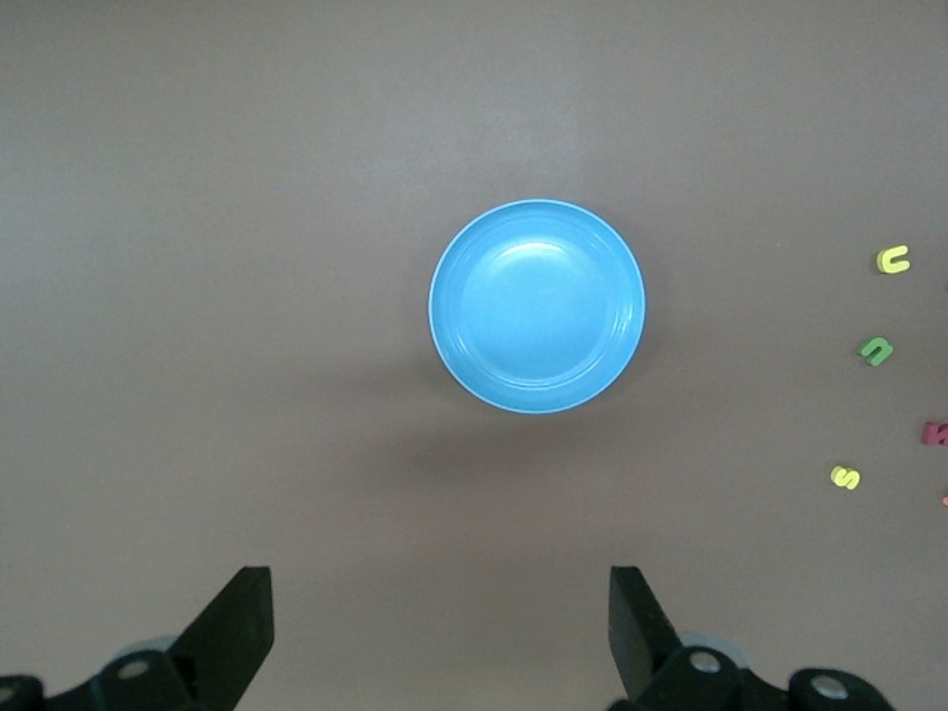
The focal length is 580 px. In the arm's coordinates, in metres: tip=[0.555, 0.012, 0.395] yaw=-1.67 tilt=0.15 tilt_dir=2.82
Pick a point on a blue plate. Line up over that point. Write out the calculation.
Blue plate: pixel (538, 289)
Where the gripper would land: (481, 329)
Error right in the image ~ 0.054 m
Error up in the image ~ 0.037 m
Image right, in the arm's axes = (cos(yaw), sin(yaw)) = (cos(-1.67), sin(-1.67)) = (-0.099, -0.995)
Image up, in the arm's axes = (-sin(yaw), cos(yaw)) = (0.995, -0.099)
Move = error right * image right + error up * image up = 0.054 * (-0.099, -0.995) + 0.037 * (0.995, -0.099) = (0.031, -0.057) m
Goal = tip + move = (0.555, 0.012) + (0.031, -0.057) = (0.586, -0.045) m
Distance to move = sqrt(0.031**2 + (-0.057)**2) = 0.065 m
Already lined up (within 0.02 m)? 0.065 >= 0.02, so no
